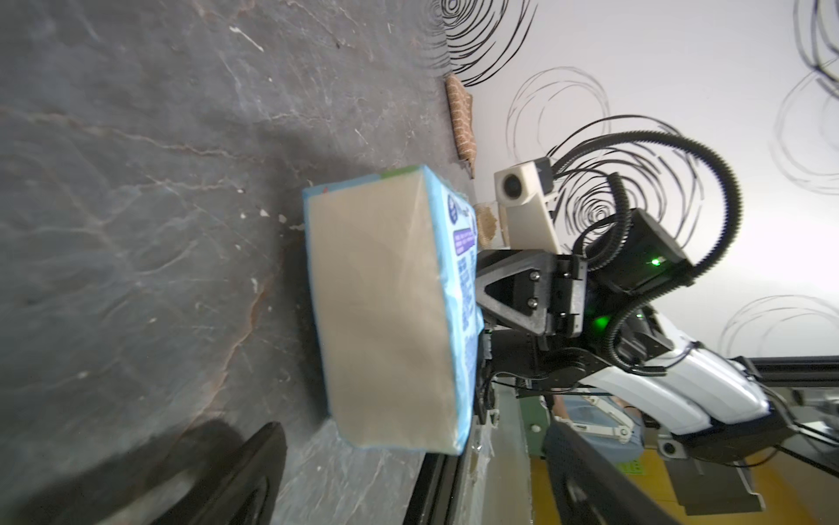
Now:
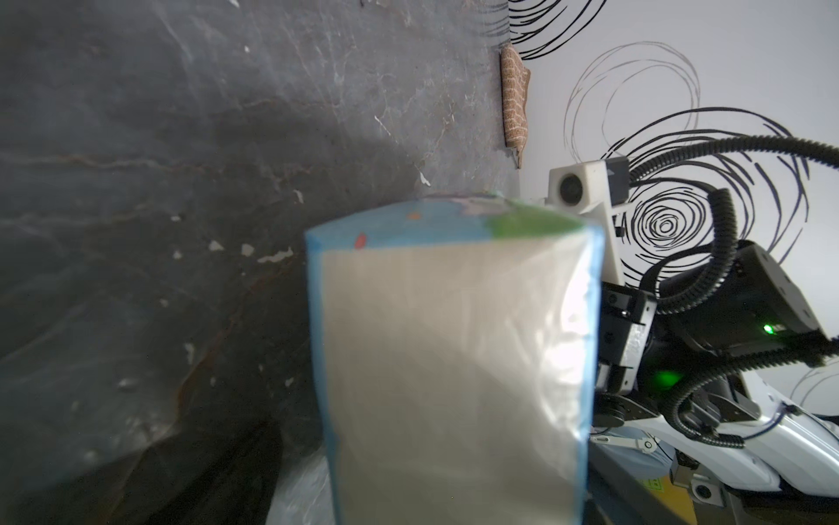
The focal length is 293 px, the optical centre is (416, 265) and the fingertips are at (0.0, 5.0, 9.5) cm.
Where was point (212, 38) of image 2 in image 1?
[250, 72]
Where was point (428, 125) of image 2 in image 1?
[394, 138]
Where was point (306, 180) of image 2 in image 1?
[314, 173]
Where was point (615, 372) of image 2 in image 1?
[568, 319]
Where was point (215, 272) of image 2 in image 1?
[265, 231]
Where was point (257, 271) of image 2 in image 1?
[290, 235]
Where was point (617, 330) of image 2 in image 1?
[564, 288]
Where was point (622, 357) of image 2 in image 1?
[571, 307]
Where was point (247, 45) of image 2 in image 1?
[270, 77]
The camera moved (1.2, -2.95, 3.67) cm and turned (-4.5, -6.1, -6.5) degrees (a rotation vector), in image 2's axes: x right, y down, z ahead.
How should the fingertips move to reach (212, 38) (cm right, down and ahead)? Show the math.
In image 1: (250, 72)
Lens distortion: small
Without the rotation = (250, 72) rotated by (4.5, 6.1, 6.5) degrees = (305, 32)
Shift in x = 305 - 212 = 93 px
Pixels from centre = 305 - 416 = -111 px
Depth = (focal length × move right - pixels from centre × move ahead) / shift = (293 × 1.2 - (-111) × 3.67) / 93 = (351.6 - (-407.37)) / 93 = 758.97 / 93 = 8.2 cm
Right of the camera ≈ -5.7 cm
Down from the camera ≈ -5.9 cm
From the fingertips = (right, down, depth) - fingertips = (-5.7, -5.9, 8.2) - (0.0, 5.0, 9.5) = (-5.7, -10.9, -1.3) cm
Between the fingers? no
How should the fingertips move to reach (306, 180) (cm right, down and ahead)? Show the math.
In image 1: (314, 173)
Lens distortion: small
Without the rotation = (314, 173) rotated by (4.5, 6.1, 6.5) degrees = (358, 141)
Shift in x = 358 - 306 = 52 px
Pixels from centre = 358 - 416 = -58 px
Depth = (focal length × move right - pixels from centre × move ahead) / shift = (293 × 1.2 - (-58) × 3.67) / 52 = (351.6 - (-212.86)) / 52 = 564.46 / 52 = 10.9 cm
Right of the camera ≈ -4.1 cm
Down from the camera ≈ -2.9 cm
From the fingertips = (right, down, depth) - fingertips = (-4.1, -2.9, 10.9) - (0.0, 5.0, 9.5) = (-4.1, -7.9, 1.4) cm
Between the fingers? no
